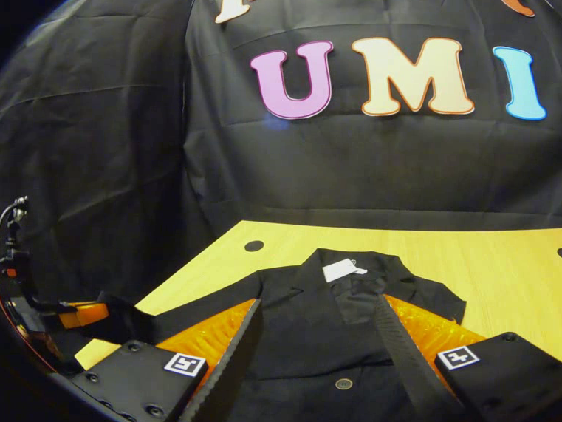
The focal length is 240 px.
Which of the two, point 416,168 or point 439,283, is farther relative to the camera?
point 416,168

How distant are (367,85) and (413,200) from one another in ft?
1.468

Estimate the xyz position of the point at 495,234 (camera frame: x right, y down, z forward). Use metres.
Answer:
(0.553, 0.065, 0.446)

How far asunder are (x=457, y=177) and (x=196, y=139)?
0.971 metres

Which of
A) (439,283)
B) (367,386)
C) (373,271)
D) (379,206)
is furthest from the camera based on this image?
(379,206)

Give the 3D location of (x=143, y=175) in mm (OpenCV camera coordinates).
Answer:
(-502, -147, 773)

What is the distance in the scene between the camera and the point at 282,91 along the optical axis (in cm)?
73.7

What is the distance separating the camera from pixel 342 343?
30.0cm

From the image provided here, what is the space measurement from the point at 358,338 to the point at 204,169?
0.891m

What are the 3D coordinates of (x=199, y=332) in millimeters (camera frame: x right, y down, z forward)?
(-43, 68, 103)

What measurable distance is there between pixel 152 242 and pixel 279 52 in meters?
0.890

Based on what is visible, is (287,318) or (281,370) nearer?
(281,370)

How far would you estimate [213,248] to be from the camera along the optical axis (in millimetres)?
678

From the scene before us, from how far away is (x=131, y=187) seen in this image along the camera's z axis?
2.382 ft

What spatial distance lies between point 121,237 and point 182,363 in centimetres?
80.4

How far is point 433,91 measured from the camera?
53.4 cm

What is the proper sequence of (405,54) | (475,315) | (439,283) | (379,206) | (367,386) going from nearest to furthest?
1. (367,386)
2. (475,315)
3. (439,283)
4. (405,54)
5. (379,206)

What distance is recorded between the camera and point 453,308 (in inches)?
11.59

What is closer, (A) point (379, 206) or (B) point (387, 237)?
(B) point (387, 237)

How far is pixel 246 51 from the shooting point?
70.9 centimetres

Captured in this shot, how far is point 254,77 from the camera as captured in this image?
2.449ft

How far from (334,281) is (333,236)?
0.201 metres

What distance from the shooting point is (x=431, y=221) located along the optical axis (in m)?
0.712
